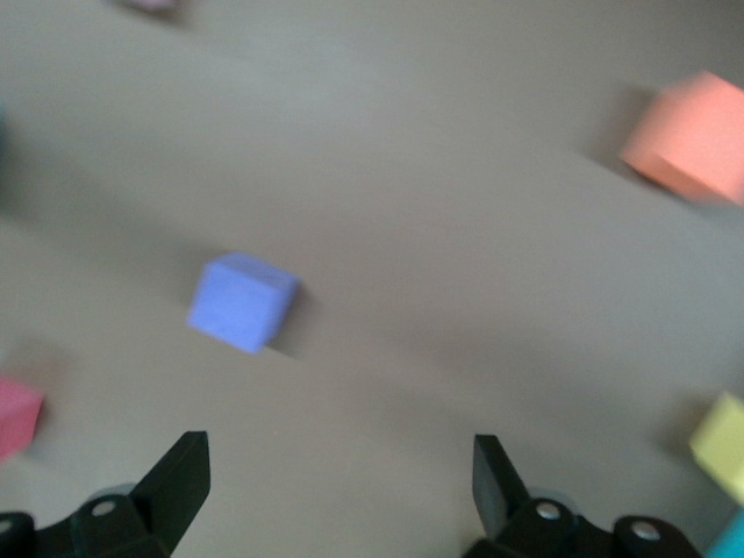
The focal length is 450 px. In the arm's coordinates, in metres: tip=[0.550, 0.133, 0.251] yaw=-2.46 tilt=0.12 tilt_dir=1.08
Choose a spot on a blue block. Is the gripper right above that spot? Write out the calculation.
Blue block: at (244, 293)
Going straight down, the gripper lands at: (390, 300)
Offset right in the image: about -0.116 m
Offset up in the image: about 0.018 m
Image right, in the arm's axes = (cos(yaw), sin(yaw)) = (cos(-2.46), sin(-2.46)) = (-0.777, -0.630)
Image up, in the arm's axes = (-sin(yaw), cos(yaw)) = (0.630, -0.777)
Move = offset right * image right + offset up * image up = -0.116 * (-0.777, -0.630) + 0.018 * (0.630, -0.777) = (0.101, 0.059) m
New position = tip + move = (0.550, 0.133) + (0.101, 0.059) = (0.651, 0.192) m
Length of the move = sqrt(0.101^2 + 0.059^2) = 0.117 m
Lined up (within 0.02 m)? 0.117 >= 0.02, so no
